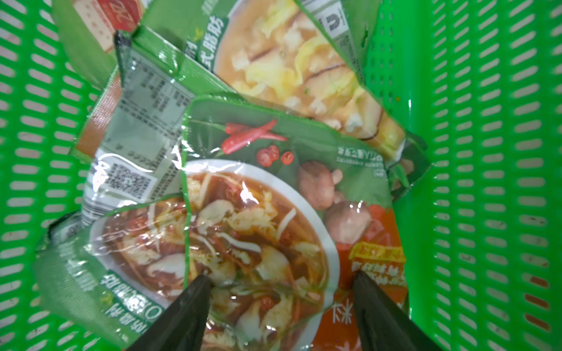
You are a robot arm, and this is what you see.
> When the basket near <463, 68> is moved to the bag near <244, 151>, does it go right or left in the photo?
left
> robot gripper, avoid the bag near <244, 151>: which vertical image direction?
down
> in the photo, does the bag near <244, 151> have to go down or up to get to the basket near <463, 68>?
up
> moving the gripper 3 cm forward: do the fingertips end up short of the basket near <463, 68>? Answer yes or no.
yes
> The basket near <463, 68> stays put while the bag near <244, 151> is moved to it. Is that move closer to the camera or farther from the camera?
farther
